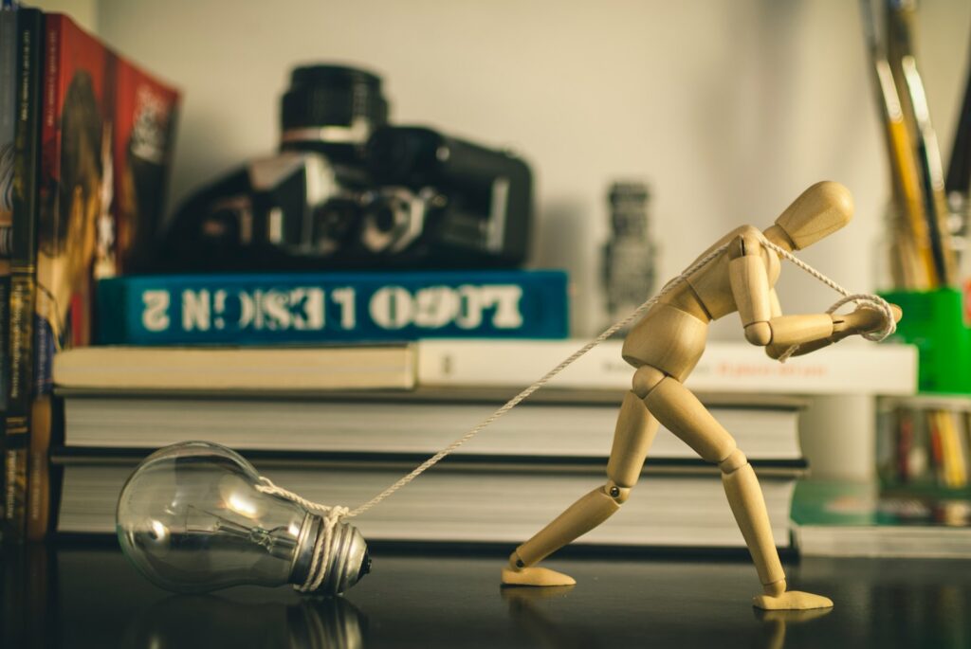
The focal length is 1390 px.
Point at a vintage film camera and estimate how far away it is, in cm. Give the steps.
Pixel: (355, 193)
Opposite edges: (183, 205), (529, 185)
Span in pixels = √((529 - 183)² + (205 - 185)²) = 347 px
Actual span ≈ 16.5 cm
Depth = focal length · actual span / span in pixels = 1390 · 16.5 / 347 = 66.1 cm
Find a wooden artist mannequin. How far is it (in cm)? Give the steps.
Pixel: (683, 409)
Opposite edges: (566, 584), (822, 183)
Span in pixels = √((822 - 566)² + (584 - 183)²) = 476 px
Actual span ≈ 17.2 cm
Depth = focal length · actual span / span in pixels = 1390 · 17.2 / 476 = 50.2 cm
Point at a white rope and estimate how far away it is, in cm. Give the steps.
Pixel: (534, 387)
Opposite edges: (311, 509), (825, 276)
Span in pixels = √((825 - 311)² + (509 - 276)²) = 564 px
Actual span ≈ 20.7 cm
Depth = focal length · actual span / span in pixels = 1390 · 20.7 / 564 = 51.0 cm
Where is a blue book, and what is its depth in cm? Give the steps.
Pixel: (333, 306)
Opposite edges: (96, 310), (566, 301)
Span in pixels = √((566 - 96)² + (310 - 301)²) = 470 px
Actual span ≈ 21.1 cm
Depth = focal length · actual span / span in pixels = 1390 · 21.1 / 470 = 62.4 cm
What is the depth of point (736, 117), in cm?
74.2
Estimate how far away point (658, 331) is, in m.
0.502
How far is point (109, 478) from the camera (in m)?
0.596
